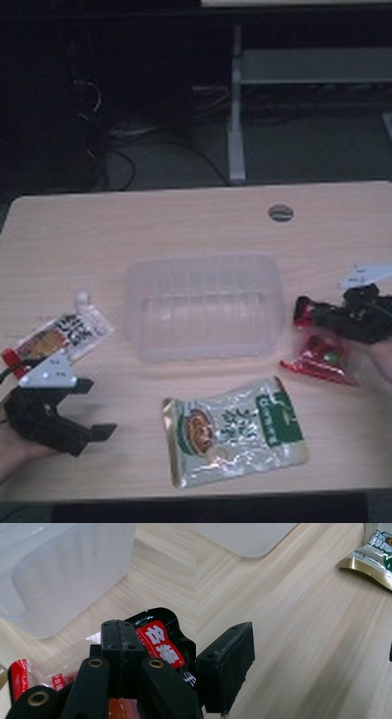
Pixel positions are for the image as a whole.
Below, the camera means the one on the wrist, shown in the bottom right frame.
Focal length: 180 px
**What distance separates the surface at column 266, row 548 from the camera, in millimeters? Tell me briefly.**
From the lens, the surface at column 266, row 548 is about 168mm away.

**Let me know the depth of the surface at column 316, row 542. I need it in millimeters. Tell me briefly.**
In camera coordinates, the surface at column 316, row 542 has a depth of 183mm.

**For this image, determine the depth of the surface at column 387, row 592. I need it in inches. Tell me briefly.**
In this image, the depth of the surface at column 387, row 592 is roughly 6.2in.

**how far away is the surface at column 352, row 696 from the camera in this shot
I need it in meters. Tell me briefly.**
The distance between the lens and the surface at column 352, row 696 is 0.119m.

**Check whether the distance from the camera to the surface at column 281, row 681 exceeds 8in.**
No

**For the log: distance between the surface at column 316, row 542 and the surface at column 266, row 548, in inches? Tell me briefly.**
The surface at column 316, row 542 and the surface at column 266, row 548 are 2.1in apart.

